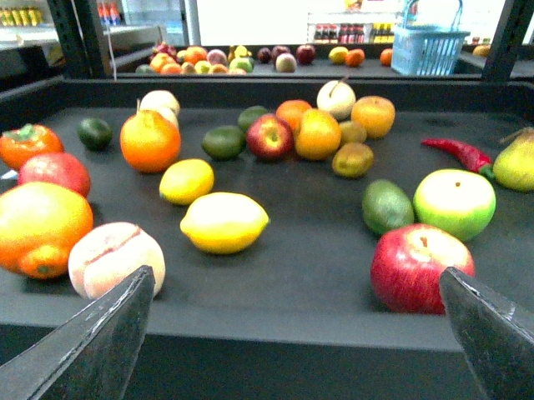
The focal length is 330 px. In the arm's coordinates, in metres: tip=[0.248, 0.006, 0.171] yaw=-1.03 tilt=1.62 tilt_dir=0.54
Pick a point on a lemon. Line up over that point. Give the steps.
Lemon: pixel (224, 222)
Going straight down, the gripper lands: below the picture
Offset right in the picture ≈ -0.058 m
Offset up in the picture ≈ 0.227 m
Picture right, in the arm's axes = (cos(yaw), sin(yaw)) = (cos(-1.03), sin(-1.03)) = (0.515, -0.857)
Picture up, in the arm's axes = (-sin(yaw), cos(yaw)) = (0.857, 0.515)
Move = offset right * picture right + offset up * picture up = -0.058 * (0.515, -0.857) + 0.227 * (0.857, 0.515) = (0.165, 0.167) m
New position = tip + move = (0.248, 0.006) + (0.165, 0.167) = (0.413, 0.173) m
Length of the move = sqrt(0.165^2 + 0.167^2) = 0.235 m
Already lined up (within 0.02 m)? 0.235 >= 0.02, so no
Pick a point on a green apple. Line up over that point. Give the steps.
Green apple: pixel (455, 202)
Going straight down, the gripper lands: below the picture
Offset right in the picture ≈ 0.194 m
Offset up in the picture ≈ 0.244 m
Picture right, in the arm's axes = (cos(yaw), sin(yaw)) = (cos(-1.03), sin(-1.03)) = (0.515, -0.857)
Picture up, in the arm's axes = (-sin(yaw), cos(yaw)) = (0.857, 0.515)
Move = offset right * picture right + offset up * picture up = 0.194 * (0.515, -0.857) + 0.244 * (0.857, 0.515) = (0.309, -0.041) m
New position = tip + move = (0.248, 0.006) + (0.309, -0.041) = (0.557, -0.035) m
Length of the move = sqrt(0.309^2 + (-0.041)^2) = 0.312 m
Already lined up (within 0.02 m)? 0.312 >= 0.02, so no
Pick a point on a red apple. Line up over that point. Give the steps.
Red apple: pixel (421, 267)
Going straight down, the gripper lands: below the picture
Offset right in the picture ≈ 0.107 m
Offset up in the picture ≈ 0.124 m
Picture right, in the arm's axes = (cos(yaw), sin(yaw)) = (cos(-1.03), sin(-1.03)) = (0.515, -0.857)
Picture up, in the arm's axes = (-sin(yaw), cos(yaw)) = (0.857, 0.515)
Move = offset right * picture right + offset up * picture up = 0.107 * (0.515, -0.857) + 0.124 * (0.857, 0.515) = (0.161, -0.028) m
New position = tip + move = (0.248, 0.006) + (0.161, -0.028) = (0.409, -0.022) m
Length of the move = sqrt(0.161^2 + (-0.028)^2) = 0.163 m
Already lined up (within 0.02 m)? 0.163 >= 0.02, so no
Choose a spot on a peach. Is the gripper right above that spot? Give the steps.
Peach: pixel (115, 259)
Going straight down, the gripper lands: below the picture
Offset right in the picture ≈ -0.135 m
Offset up in the picture ≈ 0.140 m
Picture right, in the arm's axes = (cos(yaw), sin(yaw)) = (cos(-1.03), sin(-1.03)) = (0.515, -0.857)
Picture up, in the arm's axes = (-sin(yaw), cos(yaw)) = (0.857, 0.515)
Move = offset right * picture right + offset up * picture up = -0.135 * (0.515, -0.857) + 0.140 * (0.857, 0.515) = (0.050, 0.188) m
New position = tip + move = (0.248, 0.006) + (0.050, 0.188) = (0.298, 0.194) m
Length of the move = sqrt(0.050^2 + 0.188^2) = 0.195 m
Lined up (within 0.02 m)? 0.195 >= 0.02, so no
